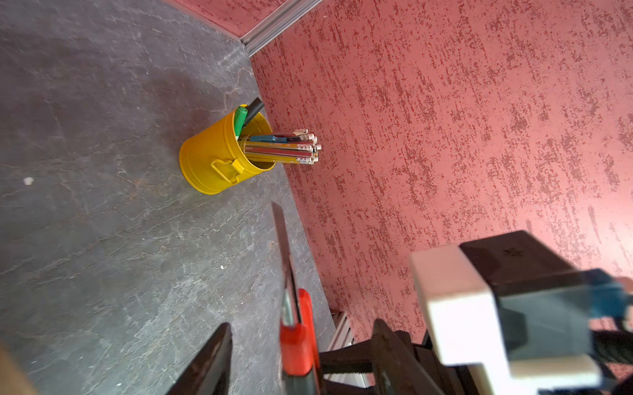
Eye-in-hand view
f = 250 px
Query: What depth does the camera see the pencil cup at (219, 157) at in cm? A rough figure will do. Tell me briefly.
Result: 32cm.
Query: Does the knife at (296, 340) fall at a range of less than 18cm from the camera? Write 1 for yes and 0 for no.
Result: 1
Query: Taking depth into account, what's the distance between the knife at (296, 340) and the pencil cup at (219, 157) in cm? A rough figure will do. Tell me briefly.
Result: Straight line: 27cm.
